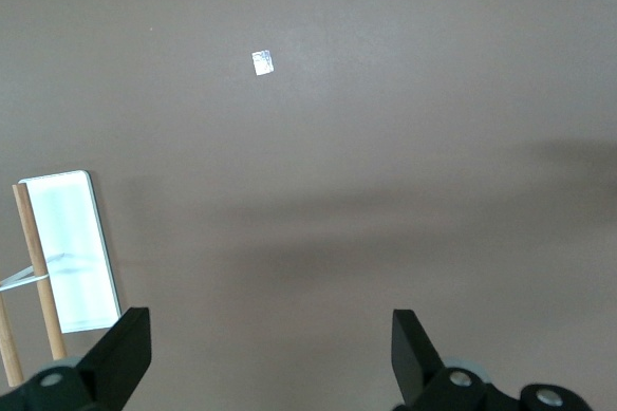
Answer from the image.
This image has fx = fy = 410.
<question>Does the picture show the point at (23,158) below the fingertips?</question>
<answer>No.</answer>
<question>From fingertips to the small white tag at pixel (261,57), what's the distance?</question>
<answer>About 44.2 centimetres straight-line.</answer>
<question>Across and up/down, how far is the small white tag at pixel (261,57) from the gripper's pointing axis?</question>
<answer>It's 4.1 centimetres to the left and 16.9 centimetres up in the gripper's frame.</answer>
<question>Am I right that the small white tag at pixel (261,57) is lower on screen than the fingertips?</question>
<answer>No.</answer>
